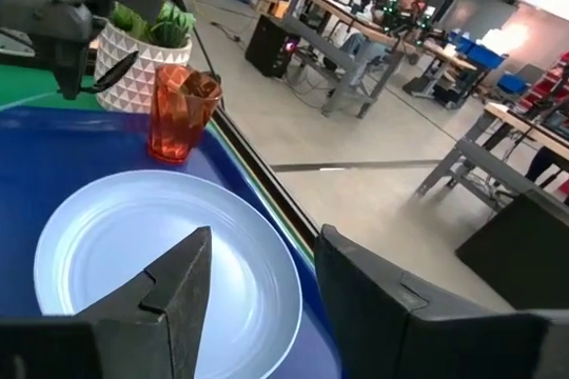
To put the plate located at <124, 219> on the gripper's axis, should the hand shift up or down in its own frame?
Go down.
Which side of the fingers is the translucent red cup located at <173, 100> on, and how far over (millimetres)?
My estimate is 94 mm left.
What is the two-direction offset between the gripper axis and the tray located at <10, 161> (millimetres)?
Shift 267 mm left and 51 mm down.
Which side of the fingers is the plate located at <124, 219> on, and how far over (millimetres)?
My estimate is 134 mm left.
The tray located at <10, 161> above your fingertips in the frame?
Yes.
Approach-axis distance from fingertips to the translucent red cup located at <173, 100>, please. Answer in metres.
The translucent red cup located at <173, 100>: 0.343 m.
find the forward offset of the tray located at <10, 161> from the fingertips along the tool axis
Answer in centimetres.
Approximately 26.7 cm.
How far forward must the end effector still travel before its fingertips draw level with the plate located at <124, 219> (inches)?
Roughly 9.3 in.
